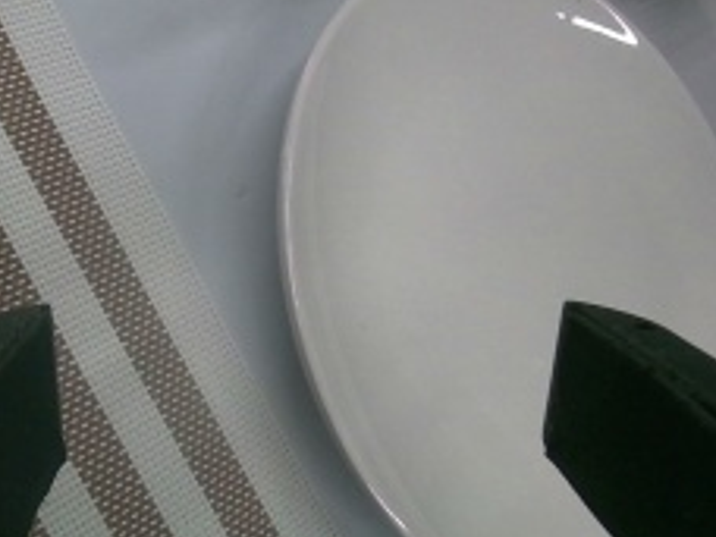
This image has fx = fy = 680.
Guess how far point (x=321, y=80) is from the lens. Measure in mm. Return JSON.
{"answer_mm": 175}
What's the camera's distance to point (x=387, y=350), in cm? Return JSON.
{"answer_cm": 18.5}
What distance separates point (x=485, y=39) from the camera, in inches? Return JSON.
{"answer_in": 9.2}
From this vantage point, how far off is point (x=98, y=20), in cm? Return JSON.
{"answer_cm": 16.6}
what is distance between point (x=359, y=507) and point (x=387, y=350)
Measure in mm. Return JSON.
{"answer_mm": 42}
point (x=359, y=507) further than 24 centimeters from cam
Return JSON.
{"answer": false}
